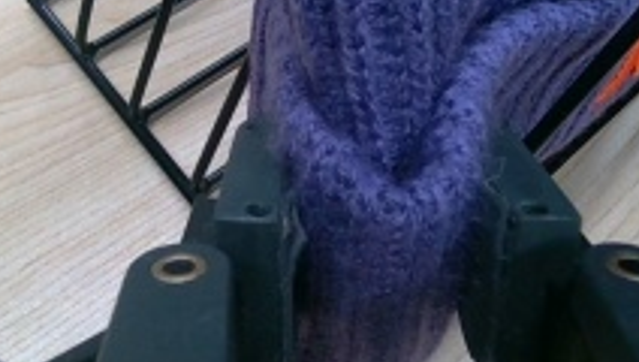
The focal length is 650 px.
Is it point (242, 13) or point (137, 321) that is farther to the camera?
point (242, 13)

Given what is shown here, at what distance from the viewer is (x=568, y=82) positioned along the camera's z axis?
9.9cm

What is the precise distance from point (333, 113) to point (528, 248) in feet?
0.087

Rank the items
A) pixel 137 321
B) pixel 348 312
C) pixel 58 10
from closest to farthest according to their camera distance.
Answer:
pixel 137 321 → pixel 348 312 → pixel 58 10

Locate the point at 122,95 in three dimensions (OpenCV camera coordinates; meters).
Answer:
(-0.064, -0.028, 0.207)

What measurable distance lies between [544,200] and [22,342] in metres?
0.151

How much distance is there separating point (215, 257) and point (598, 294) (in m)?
0.039

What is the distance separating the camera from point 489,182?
7.9 cm

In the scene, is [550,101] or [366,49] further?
[550,101]

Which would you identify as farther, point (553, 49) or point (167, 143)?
point (167, 143)

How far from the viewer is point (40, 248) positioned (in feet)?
0.609

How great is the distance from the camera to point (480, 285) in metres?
0.078

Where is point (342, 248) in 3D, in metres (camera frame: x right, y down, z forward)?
(0.003, 0.008, 0.078)

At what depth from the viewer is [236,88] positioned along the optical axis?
201 millimetres

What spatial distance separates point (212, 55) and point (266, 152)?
137 mm

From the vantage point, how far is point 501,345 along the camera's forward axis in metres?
0.076

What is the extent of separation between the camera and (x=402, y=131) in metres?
0.077

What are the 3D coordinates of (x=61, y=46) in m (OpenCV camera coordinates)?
(-0.087, -0.045, 0.213)

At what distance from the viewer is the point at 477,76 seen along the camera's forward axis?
0.262ft

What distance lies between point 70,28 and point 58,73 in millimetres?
18

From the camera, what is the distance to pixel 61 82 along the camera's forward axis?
8.17 inches

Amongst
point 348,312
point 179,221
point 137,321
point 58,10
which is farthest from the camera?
point 58,10

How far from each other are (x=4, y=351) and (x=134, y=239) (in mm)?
44
